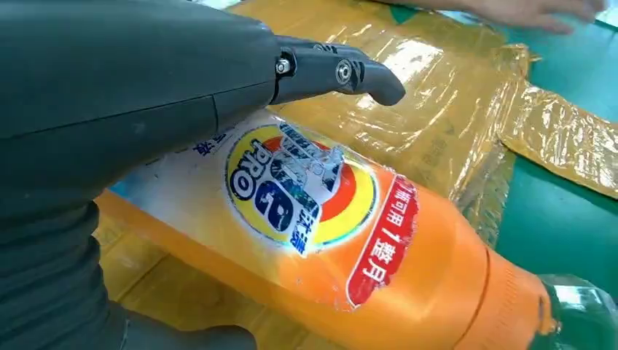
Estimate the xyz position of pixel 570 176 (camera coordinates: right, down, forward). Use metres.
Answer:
(0.181, 0.000, 0.218)

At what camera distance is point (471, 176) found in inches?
8.18

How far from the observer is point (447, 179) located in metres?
0.20

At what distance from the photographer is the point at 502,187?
209 millimetres

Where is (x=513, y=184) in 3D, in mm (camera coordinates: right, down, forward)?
(137, 5, 213)

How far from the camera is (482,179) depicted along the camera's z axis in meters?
0.21

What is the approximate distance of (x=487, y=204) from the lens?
199 millimetres

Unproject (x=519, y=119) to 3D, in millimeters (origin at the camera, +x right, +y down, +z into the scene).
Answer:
(163, -45, 246)

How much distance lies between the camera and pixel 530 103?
25.7 centimetres

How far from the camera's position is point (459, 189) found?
0.20 metres

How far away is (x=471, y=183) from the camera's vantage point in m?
0.20

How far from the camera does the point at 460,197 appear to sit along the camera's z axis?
19.7 centimetres
